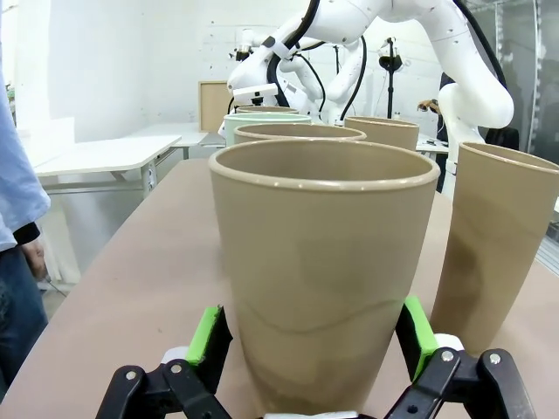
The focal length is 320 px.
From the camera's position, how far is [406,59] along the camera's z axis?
298.0 cm

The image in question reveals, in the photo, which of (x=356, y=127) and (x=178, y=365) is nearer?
(x=178, y=365)

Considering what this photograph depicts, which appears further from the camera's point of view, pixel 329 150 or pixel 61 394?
pixel 61 394

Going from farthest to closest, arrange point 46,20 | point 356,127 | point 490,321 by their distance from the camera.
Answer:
point 46,20, point 356,127, point 490,321

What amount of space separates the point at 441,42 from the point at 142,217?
0.742 m

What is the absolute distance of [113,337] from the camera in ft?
0.752

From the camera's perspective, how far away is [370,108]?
2457 millimetres

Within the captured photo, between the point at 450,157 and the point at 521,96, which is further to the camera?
the point at 521,96

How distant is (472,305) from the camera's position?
199mm

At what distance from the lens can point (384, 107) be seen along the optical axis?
8.124 feet

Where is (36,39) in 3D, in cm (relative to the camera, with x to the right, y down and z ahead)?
(-126.8, -91.1, 109.3)

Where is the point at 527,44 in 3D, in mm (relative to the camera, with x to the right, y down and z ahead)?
(2484, -1719, 2115)

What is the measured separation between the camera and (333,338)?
0.292 feet

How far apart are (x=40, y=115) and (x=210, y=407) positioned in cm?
184.7

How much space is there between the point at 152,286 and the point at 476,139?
0.807 metres

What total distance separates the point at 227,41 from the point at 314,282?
3414 millimetres

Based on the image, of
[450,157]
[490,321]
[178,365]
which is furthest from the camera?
[450,157]

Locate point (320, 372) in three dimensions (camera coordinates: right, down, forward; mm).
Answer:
(13, 52, 96)

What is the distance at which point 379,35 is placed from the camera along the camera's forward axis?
110.47 inches

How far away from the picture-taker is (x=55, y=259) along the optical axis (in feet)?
5.533

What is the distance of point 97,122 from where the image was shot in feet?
6.349

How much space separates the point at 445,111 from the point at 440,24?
0.853 feet

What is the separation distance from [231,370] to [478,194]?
0.210 m
